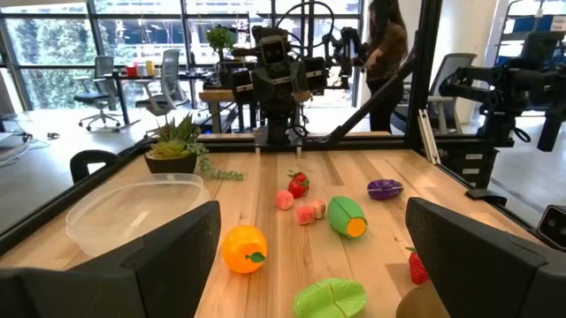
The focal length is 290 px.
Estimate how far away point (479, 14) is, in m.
3.458
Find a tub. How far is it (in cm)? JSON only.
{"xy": [133, 210], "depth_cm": 46.8}
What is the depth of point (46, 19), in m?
3.944
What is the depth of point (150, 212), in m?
0.462
